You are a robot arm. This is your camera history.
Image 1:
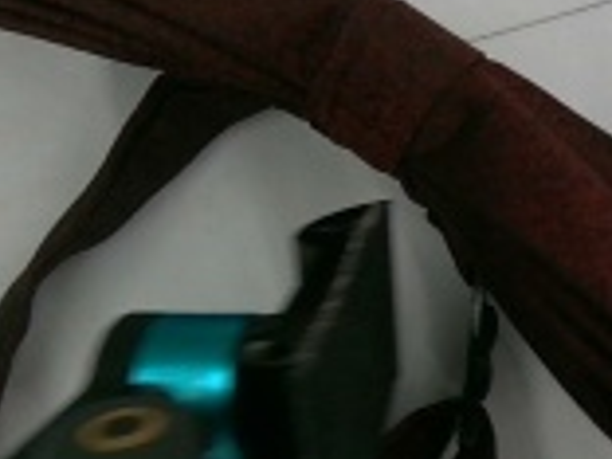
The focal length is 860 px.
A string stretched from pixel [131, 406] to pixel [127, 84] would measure 3.1 inches.
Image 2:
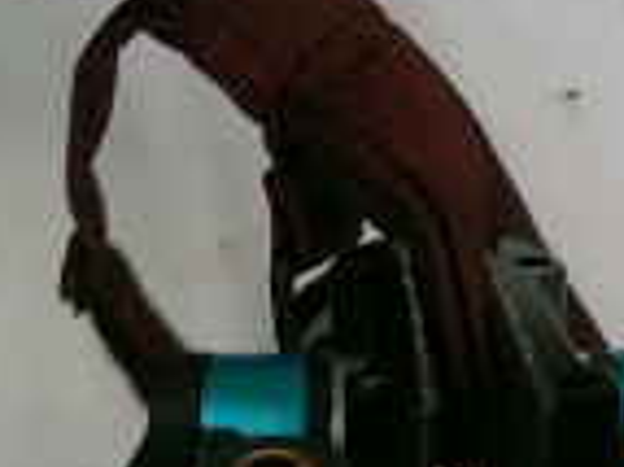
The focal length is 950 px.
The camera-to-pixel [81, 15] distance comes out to 14.3 inches.
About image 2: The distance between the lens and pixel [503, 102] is 12.0 inches.
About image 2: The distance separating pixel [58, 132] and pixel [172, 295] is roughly 3.2 inches.
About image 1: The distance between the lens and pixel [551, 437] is 4.7 inches.
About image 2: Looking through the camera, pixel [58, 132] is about 13.0 inches away.
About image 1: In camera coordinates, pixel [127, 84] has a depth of 5.5 inches.
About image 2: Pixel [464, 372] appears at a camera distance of 3.6 inches.
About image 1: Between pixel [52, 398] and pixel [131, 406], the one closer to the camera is pixel [131, 406].
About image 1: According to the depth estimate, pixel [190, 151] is 5.3 inches from the camera.
